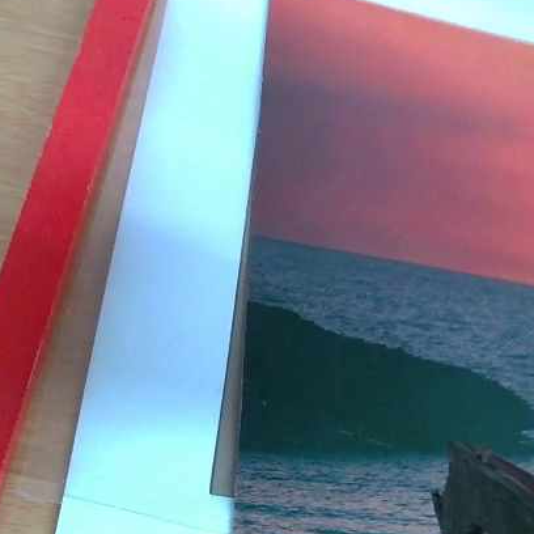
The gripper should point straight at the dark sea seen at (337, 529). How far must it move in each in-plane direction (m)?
right: 0.052 metres, down: 0.091 metres
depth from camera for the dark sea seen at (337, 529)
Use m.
0.190 metres
